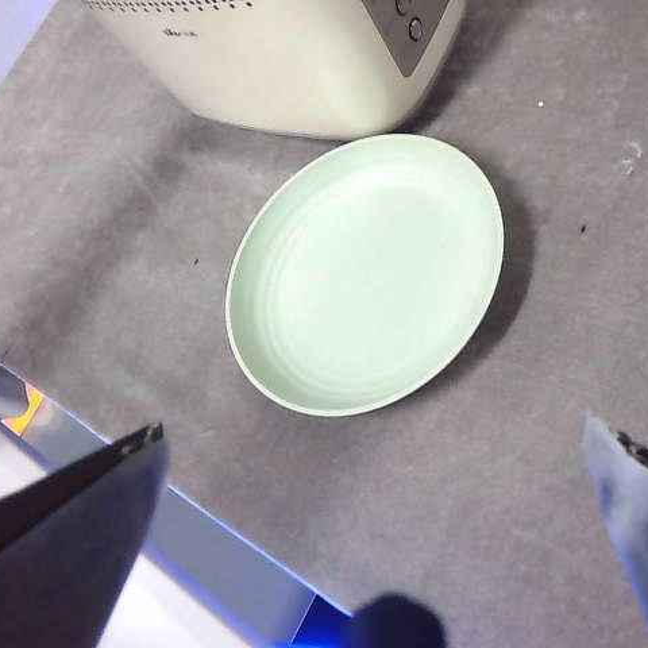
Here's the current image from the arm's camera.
Locate a plate and estimate the distance from the camera (millimetres). Write "None" for anything that's not in the picture. (366, 270), 412 mm
